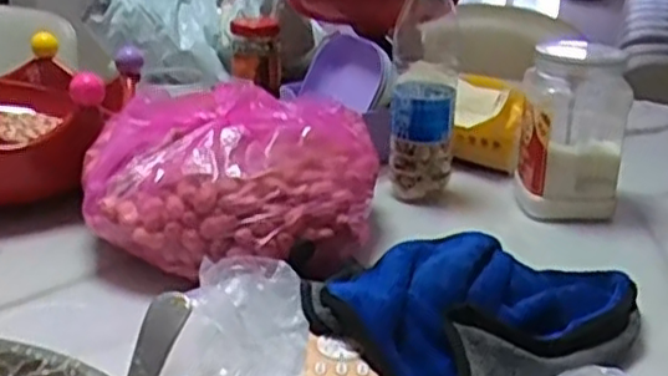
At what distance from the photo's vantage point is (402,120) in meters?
0.740

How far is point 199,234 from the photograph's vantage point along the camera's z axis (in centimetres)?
59.4

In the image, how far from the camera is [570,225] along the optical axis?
2.413ft

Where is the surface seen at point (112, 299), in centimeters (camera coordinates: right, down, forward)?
(-16.4, 8.3, 61.1)

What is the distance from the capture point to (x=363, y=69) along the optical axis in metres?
0.874

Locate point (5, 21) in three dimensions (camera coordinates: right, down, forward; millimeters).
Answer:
(-564, -285, 1435)

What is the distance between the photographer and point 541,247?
30.10 inches

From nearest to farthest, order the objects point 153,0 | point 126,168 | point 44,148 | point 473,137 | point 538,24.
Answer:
1. point 126,168
2. point 44,148
3. point 473,137
4. point 153,0
5. point 538,24

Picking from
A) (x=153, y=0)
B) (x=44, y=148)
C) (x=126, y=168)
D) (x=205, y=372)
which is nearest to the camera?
(x=205, y=372)

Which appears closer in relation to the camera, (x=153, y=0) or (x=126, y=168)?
(x=126, y=168)

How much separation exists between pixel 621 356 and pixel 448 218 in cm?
26.3

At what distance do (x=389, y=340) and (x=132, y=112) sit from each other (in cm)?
28.8

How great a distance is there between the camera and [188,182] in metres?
0.608

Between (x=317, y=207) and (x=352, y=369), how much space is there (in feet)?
0.504

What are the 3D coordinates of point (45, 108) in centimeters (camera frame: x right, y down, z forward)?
(-28.7, -7.9, 82.7)

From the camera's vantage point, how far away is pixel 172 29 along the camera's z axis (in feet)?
3.537

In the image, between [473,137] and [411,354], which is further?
[473,137]

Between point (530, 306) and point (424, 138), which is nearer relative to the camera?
point (530, 306)

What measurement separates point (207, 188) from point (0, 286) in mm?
202

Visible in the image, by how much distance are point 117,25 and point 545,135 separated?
59.9 centimetres

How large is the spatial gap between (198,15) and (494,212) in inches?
20.94

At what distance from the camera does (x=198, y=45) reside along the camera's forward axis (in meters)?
1.082

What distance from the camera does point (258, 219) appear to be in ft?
1.941
